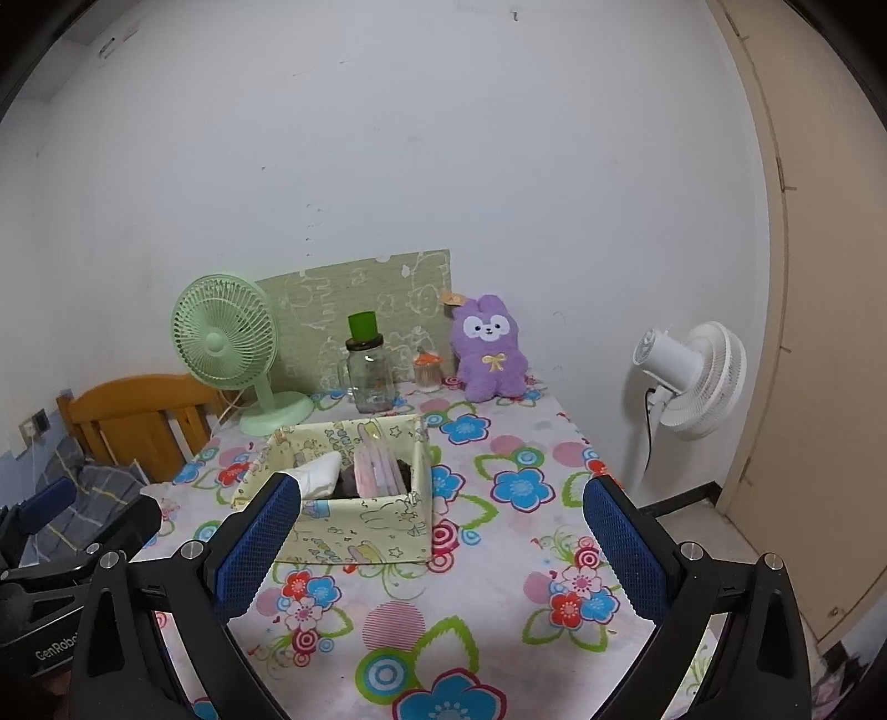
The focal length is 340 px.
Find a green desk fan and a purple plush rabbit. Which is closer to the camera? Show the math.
Green desk fan: pixel (223, 318), depth ≈ 47.0 cm
Purple plush rabbit: pixel (485, 331), depth ≈ 64.6 cm
Compare the depths: 47.0 < 64.6
Closer to the camera: green desk fan
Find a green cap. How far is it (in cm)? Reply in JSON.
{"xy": [361, 323], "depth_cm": 59.5}
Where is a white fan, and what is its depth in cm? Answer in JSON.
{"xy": [700, 376], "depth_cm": 58.8}
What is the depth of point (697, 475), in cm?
101.4
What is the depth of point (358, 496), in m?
0.35
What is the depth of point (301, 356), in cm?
74.3
